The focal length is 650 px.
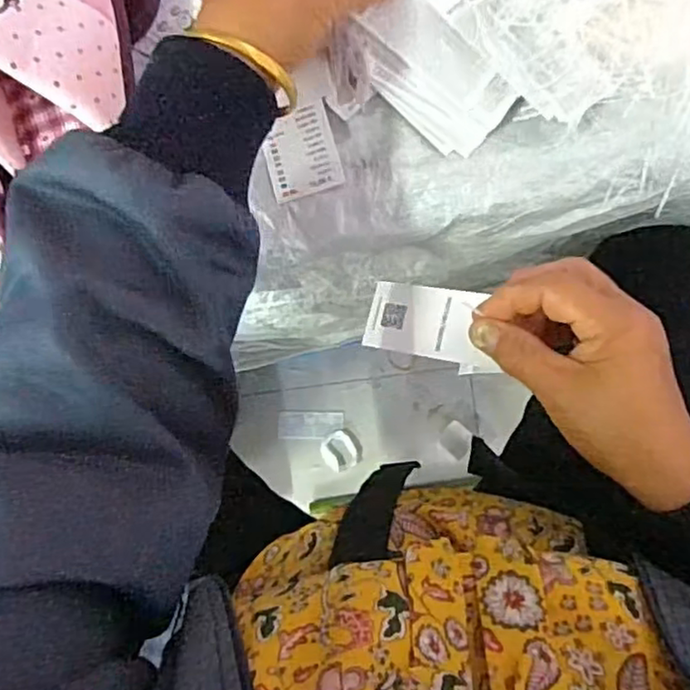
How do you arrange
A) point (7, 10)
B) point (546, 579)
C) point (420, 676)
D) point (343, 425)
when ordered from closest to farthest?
point (420, 676)
point (546, 579)
point (7, 10)
point (343, 425)

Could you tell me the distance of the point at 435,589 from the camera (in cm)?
28.5

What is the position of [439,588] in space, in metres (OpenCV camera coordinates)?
(0.042, 0.107, 0.286)

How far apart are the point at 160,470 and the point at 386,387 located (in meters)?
0.647

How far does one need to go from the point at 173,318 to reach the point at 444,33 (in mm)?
226

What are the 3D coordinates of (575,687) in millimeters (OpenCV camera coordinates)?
(82, 121, 231)

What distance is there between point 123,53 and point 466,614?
1.190 feet

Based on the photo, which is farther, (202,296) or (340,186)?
(340,186)

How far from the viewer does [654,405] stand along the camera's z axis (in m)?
0.311

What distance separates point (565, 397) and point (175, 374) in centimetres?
18.8

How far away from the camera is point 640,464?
30.8 centimetres

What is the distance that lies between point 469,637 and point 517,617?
0.84 inches

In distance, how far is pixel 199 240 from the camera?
0.939 feet

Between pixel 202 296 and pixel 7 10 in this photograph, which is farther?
pixel 7 10

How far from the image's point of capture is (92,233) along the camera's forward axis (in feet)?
0.886

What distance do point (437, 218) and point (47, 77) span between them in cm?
22.9

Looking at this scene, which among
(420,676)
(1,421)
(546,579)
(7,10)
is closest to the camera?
(420,676)

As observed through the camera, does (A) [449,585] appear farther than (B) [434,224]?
No

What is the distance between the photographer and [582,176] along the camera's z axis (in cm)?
38.1

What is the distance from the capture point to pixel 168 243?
278mm

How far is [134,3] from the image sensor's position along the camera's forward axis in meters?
0.419

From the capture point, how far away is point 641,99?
1.164 feet

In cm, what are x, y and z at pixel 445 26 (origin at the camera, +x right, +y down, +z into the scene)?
(5.7, -17.9, 36.6)
